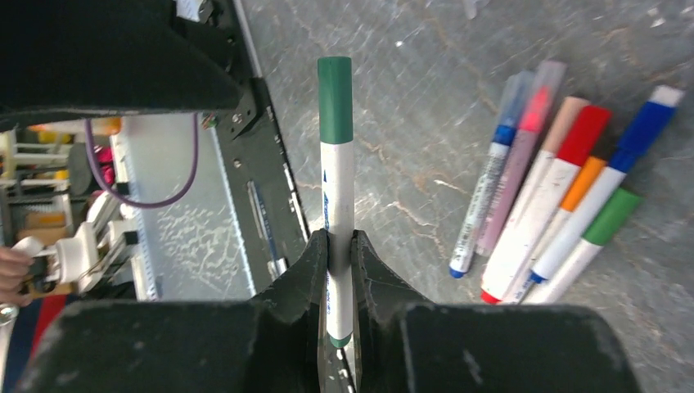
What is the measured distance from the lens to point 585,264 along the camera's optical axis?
18.8cm

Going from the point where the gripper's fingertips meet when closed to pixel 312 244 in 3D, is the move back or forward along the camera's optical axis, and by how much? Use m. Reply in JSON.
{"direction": "back", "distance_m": 0.026}

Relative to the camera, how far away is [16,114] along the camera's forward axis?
0.348 ft

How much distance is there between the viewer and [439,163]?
0.826 feet

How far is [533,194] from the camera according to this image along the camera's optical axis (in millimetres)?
199

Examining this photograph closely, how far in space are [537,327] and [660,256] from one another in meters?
0.196

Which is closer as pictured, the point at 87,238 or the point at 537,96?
the point at 537,96

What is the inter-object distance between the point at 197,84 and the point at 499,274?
188 mm

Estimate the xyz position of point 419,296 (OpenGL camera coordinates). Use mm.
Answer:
(17, -22, -79)

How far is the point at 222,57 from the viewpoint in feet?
1.315

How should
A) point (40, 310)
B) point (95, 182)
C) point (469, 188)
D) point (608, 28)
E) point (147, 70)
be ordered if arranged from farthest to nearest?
point (95, 182) > point (40, 310) > point (469, 188) > point (608, 28) > point (147, 70)

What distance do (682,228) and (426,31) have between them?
18.9 centimetres

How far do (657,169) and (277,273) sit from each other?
1.080 ft

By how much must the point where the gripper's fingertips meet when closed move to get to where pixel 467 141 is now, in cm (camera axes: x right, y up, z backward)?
(8.4, 5.5, -8.7)

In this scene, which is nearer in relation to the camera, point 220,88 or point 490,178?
point 220,88

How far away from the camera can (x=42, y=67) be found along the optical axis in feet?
0.341

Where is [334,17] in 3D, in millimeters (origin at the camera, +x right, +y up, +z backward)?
(-10, 161, -314)

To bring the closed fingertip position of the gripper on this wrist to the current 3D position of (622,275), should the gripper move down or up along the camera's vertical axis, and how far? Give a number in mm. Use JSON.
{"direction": "down", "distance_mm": 24}

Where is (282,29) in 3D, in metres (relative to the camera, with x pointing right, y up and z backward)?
(-0.065, 0.175, -0.366)

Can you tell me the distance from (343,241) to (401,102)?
6.86 inches

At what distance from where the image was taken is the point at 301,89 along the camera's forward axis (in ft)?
1.147

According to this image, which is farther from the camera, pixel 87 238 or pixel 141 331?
pixel 87 238

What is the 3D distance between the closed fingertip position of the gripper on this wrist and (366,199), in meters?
0.153

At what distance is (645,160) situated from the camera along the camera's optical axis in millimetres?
174

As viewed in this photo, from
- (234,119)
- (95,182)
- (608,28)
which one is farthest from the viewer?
(95,182)

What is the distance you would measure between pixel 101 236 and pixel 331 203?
0.951 metres

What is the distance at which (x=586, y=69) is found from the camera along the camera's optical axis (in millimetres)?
188
